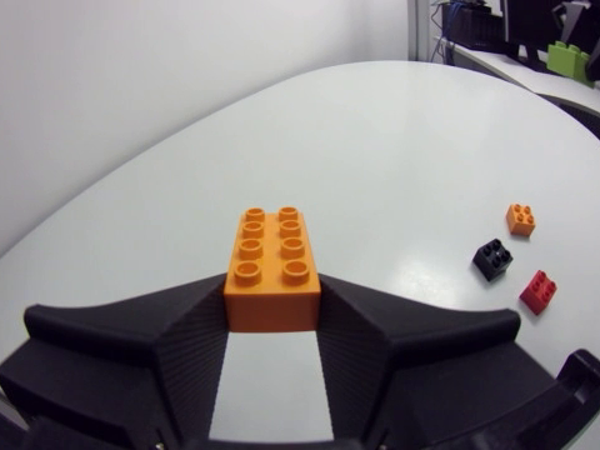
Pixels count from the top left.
1. Looking at this photo, what's the depth of the brick at [273, 265] (inches)?
~4.1 inches
2. Camera distance of the point at [241, 404] (inches)?
~7.4 inches
3. Estimate how far from the lens the point at [395, 80] is. Answer in inches.
~24.5 inches
4. Hey, which is nearer the camera, the point at [459, 288] or the point at [351, 231]?
The point at [459, 288]
5. Less than 6 inches from the camera: is that where the point at [318, 171] is? Reply YES or NO.
NO
6. So is the point at [283, 55] further from the camera than 20 inches, would you say? Reply YES or NO.
YES
7. For this image, is the point at [233, 48] less than 9 inches away from the camera? Reply YES or NO.
NO
